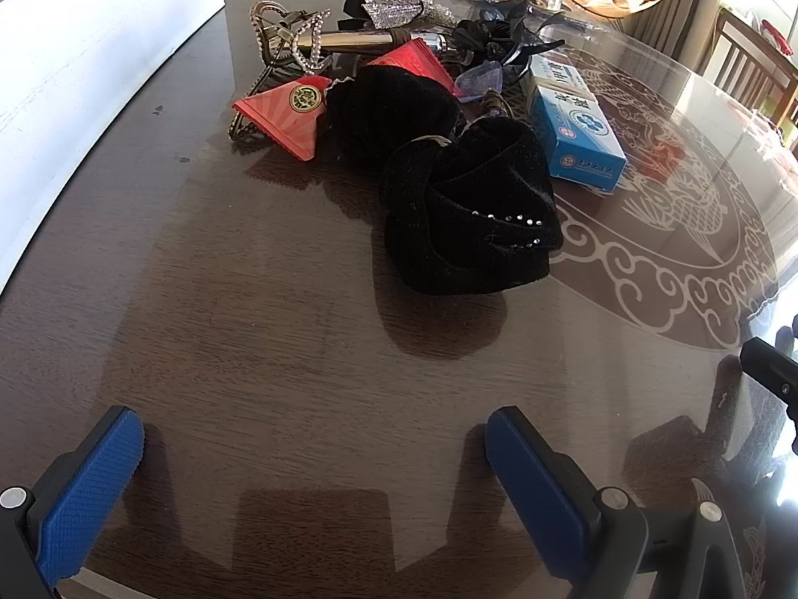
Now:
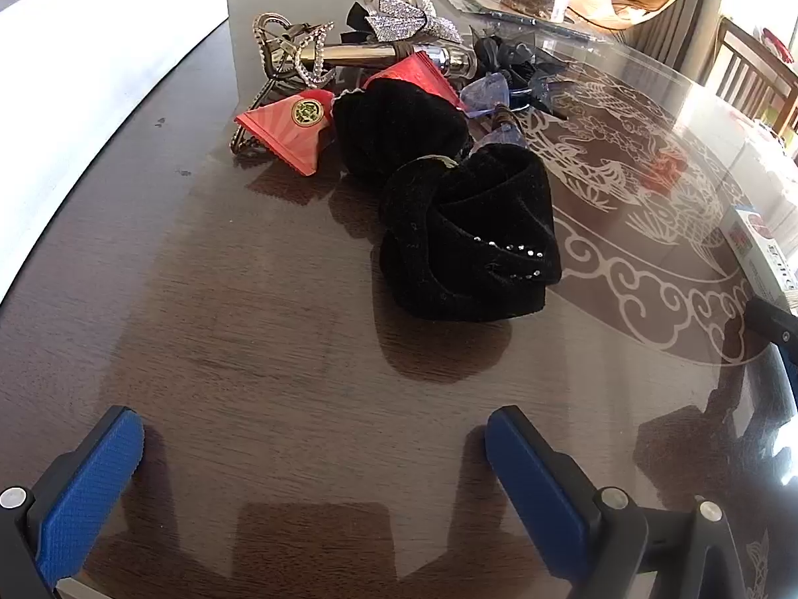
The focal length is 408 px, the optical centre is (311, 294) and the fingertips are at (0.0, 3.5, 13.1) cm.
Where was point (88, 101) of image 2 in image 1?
[87, 89]
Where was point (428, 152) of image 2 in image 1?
[422, 133]
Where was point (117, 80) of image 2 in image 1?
[115, 68]
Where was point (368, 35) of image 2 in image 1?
[365, 22]
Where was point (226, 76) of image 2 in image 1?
[223, 64]
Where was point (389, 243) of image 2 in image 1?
[391, 225]
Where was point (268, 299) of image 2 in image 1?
[268, 282]
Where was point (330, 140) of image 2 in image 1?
[327, 125]
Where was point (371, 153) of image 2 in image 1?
[366, 139]
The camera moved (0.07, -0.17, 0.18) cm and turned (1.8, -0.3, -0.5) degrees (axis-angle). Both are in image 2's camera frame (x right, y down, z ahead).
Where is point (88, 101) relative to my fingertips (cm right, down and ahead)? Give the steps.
Same point in image 1: (87, 89)
Lens distortion: too large to triangulate
Depth by eye ≈ 17.4 cm
Right of the camera ≈ -11.7 cm
Down from the camera ≈ -10.2 cm
From the fingertips = (right, down, depth) - fingertips = (-11.7, -10.2, 17.4) - (0.0, 3.5, 13.1) = (-11.7, -13.7, 4.3) cm
If I closed now, would that point be between the fingertips? no
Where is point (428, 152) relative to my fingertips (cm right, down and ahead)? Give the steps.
Same point in image 1: (422, 133)
Lens distortion: too large to triangulate
Depth by eye ≈ 14.2 cm
Right of the camera ≈ 4.4 cm
Down from the camera ≈ -5.3 cm
From the fingertips = (right, down, depth) - fingertips = (4.4, -5.3, 14.2) - (0.0, 3.5, 13.1) = (4.4, -8.8, 1.1) cm
If I closed now, would that point be between the fingertips? no
